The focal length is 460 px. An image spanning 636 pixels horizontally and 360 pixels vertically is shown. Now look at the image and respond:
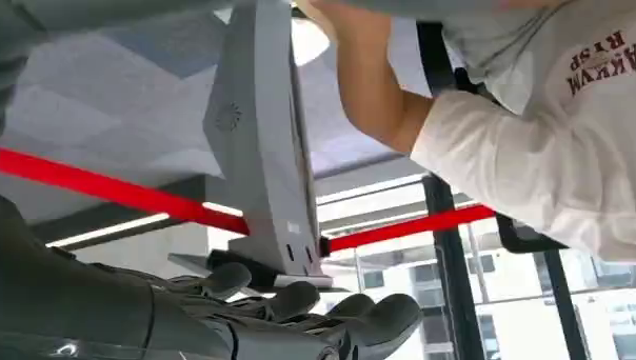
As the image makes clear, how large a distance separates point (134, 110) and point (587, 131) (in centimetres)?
226.3

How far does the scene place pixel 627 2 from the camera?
25.48 inches

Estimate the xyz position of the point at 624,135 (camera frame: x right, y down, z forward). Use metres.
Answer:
(0.391, -0.057, 0.595)

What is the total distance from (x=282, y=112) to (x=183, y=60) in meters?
0.869

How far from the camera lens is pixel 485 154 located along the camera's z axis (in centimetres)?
64.8

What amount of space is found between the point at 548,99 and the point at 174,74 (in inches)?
72.14

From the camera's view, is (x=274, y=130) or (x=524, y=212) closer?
(x=524, y=212)

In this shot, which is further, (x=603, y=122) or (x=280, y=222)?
(x=280, y=222)

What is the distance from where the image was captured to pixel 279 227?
1247 millimetres

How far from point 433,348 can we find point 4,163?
338.3 centimetres

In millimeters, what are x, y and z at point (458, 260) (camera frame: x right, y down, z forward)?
(996, 575, 3271)

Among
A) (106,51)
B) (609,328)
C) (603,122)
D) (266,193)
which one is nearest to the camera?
(603,122)

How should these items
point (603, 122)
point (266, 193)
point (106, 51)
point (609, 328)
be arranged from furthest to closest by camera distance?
point (609, 328)
point (106, 51)
point (266, 193)
point (603, 122)

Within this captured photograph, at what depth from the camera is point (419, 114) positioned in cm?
62.8

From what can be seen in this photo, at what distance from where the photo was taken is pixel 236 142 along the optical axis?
49.85 inches

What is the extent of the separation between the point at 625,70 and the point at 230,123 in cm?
93.7

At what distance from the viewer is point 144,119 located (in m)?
2.527

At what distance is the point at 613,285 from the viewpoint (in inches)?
130.95

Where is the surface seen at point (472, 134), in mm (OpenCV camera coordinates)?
(213, -63, 642)

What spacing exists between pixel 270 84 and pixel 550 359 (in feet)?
9.880

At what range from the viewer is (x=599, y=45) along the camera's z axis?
2.120 ft

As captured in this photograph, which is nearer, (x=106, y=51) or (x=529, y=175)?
(x=529, y=175)

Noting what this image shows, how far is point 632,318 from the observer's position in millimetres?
3239
